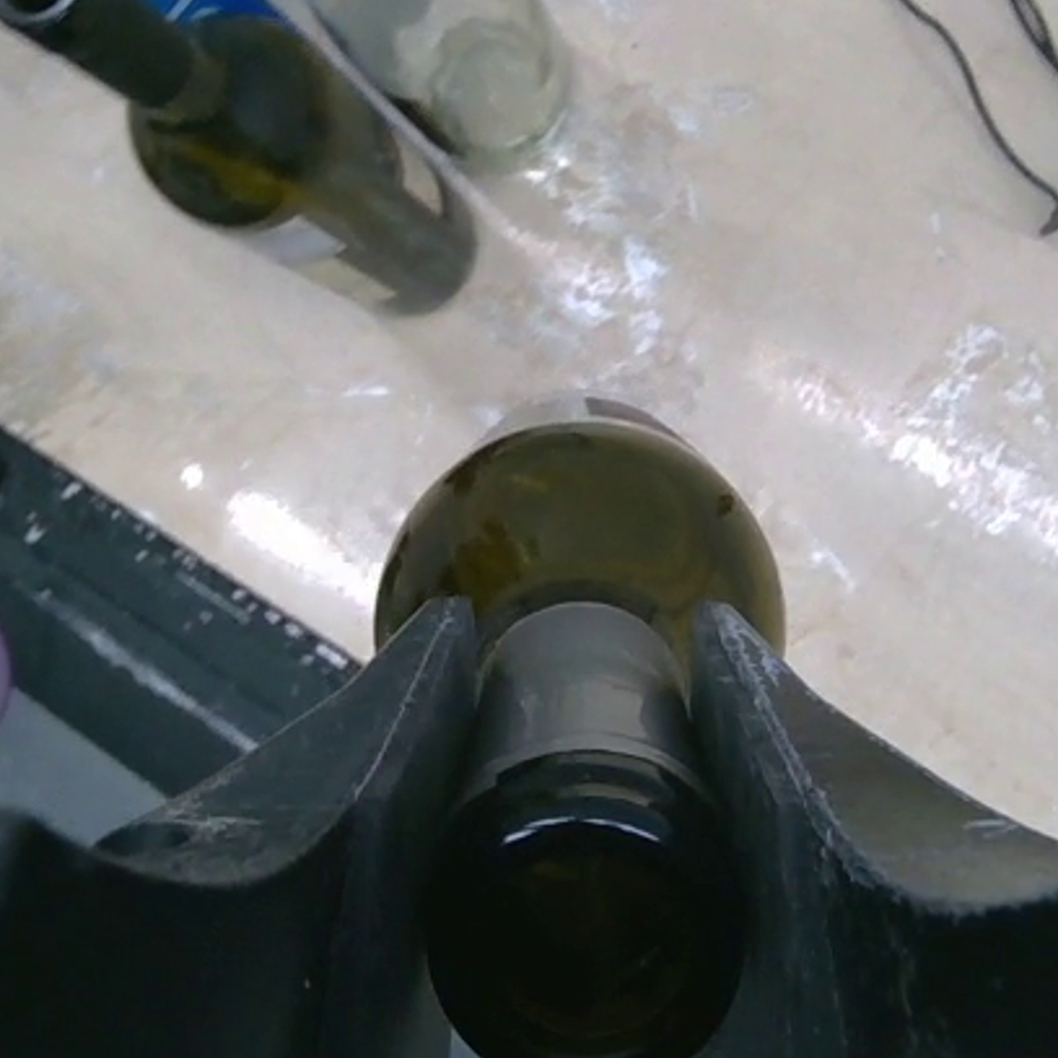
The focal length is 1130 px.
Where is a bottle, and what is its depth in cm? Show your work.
Location: (265, 146)
Edge pixels: (156, 188), (302, 39)
Span in the image = sqrt((302 - 156)^2 + (188 - 39)^2) = 209 px
Real span ≈ 7.0 cm
Distance = focal length * real span / span in the image = 1130 * 7.0 / 209 = 37.8 cm
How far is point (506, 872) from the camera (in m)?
0.096
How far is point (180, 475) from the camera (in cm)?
58.6
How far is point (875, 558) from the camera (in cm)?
52.6
